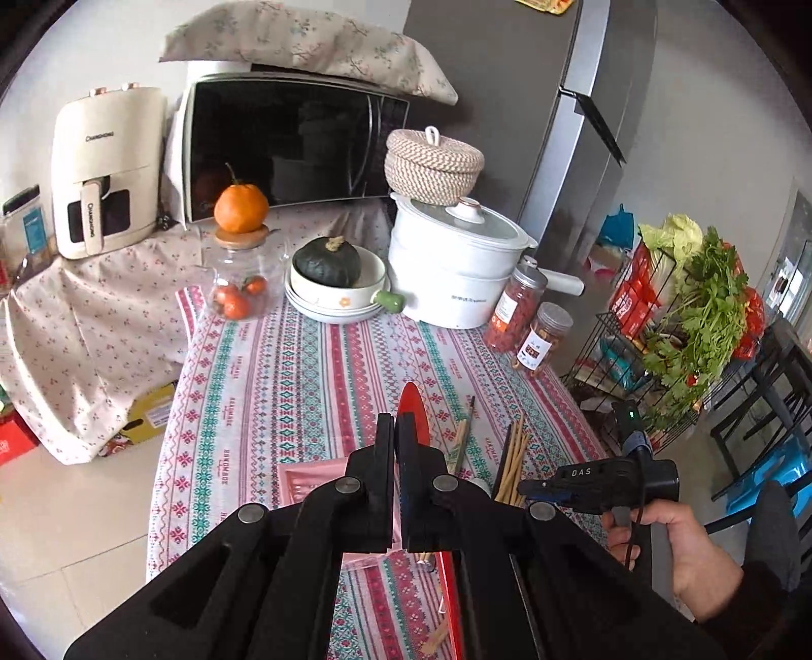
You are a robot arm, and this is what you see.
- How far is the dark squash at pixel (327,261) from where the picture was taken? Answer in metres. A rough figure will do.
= 0.44
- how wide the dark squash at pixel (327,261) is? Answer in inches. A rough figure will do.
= 4
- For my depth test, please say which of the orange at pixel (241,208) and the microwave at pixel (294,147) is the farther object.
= microwave
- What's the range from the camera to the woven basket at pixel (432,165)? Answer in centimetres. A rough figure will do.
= 43
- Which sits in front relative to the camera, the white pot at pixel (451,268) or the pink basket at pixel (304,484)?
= pink basket
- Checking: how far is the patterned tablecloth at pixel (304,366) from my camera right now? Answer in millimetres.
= 412
